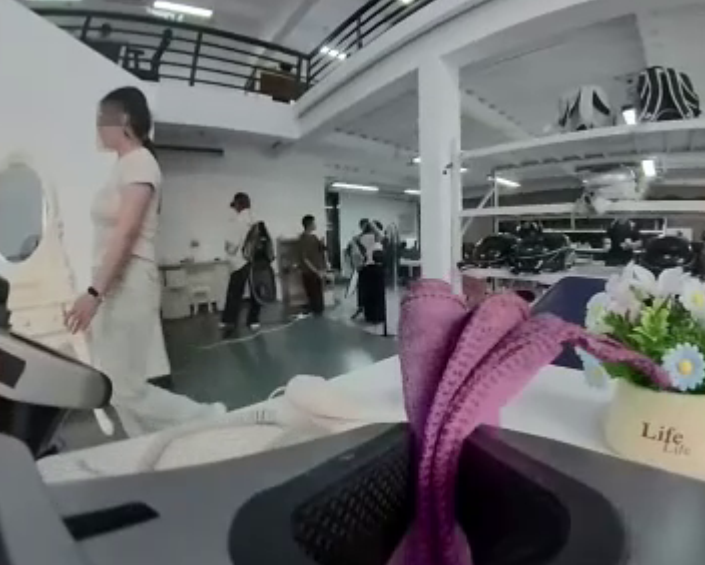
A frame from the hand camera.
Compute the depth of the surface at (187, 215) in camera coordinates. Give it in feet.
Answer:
Approx. 14.7 feet.
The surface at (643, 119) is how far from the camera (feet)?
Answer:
Approx. 3.0 feet.
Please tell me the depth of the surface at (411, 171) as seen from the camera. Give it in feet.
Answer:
Approx. 17.7 feet.
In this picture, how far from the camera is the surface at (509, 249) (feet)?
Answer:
Approx. 6.2 feet.
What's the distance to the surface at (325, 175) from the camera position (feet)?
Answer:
Approx. 18.2 feet.
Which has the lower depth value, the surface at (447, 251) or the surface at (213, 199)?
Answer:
The surface at (447, 251).
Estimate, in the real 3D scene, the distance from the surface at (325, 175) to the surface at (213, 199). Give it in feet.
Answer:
Approx. 6.6 feet.
